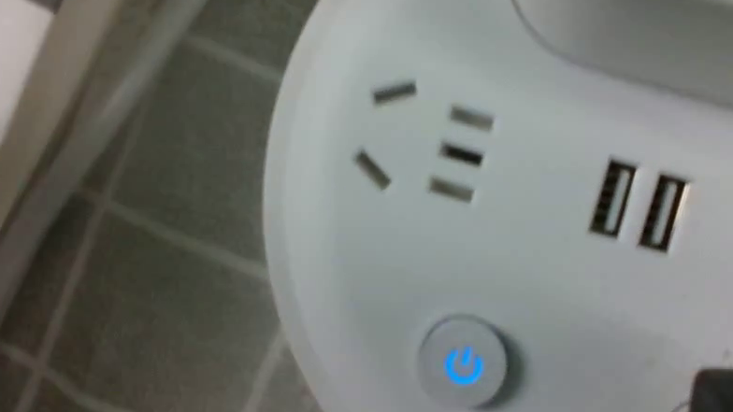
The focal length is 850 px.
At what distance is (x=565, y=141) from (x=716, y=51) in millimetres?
39

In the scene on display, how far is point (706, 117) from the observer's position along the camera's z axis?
14.8 centimetres

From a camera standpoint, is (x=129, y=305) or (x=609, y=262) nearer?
(x=609, y=262)

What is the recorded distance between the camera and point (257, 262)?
0.620 feet

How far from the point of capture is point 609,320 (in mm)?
151

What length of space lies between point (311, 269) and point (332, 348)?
0.050ft

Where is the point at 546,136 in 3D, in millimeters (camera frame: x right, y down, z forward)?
(33, -13, 152)

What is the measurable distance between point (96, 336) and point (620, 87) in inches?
4.92

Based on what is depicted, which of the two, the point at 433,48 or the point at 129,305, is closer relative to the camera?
the point at 433,48

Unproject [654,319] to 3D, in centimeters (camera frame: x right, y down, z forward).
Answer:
(5.2, 2.0, 15.0)

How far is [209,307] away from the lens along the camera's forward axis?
190 mm

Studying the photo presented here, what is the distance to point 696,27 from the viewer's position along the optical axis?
0.11 meters

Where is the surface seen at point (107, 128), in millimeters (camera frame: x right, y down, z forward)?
(-54, -16, 183)

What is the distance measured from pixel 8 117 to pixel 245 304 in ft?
0.20

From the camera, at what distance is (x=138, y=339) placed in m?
0.19

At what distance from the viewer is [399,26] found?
157 mm

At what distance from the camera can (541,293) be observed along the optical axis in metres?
0.15

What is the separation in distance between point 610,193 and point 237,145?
0.271 feet

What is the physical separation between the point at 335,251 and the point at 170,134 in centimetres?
5.5

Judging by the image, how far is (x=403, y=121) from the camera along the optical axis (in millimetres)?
156

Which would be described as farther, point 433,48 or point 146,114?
point 146,114
